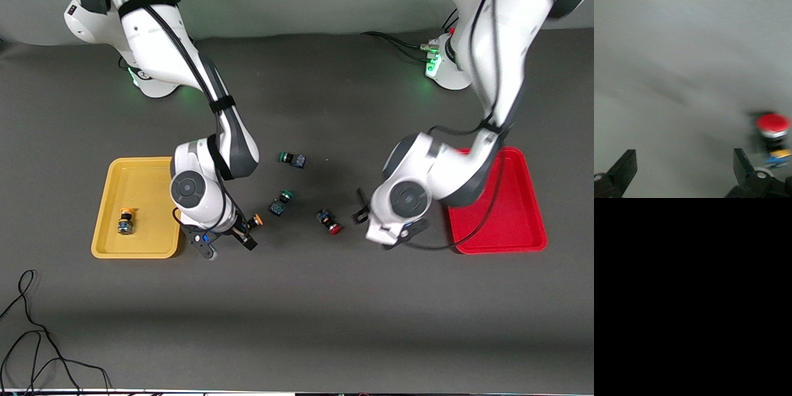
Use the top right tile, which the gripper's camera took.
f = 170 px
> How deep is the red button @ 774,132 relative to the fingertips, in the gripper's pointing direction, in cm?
Estimated 5.3 centimetres.
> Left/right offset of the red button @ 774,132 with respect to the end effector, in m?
0.112 metres to the right, approximately.
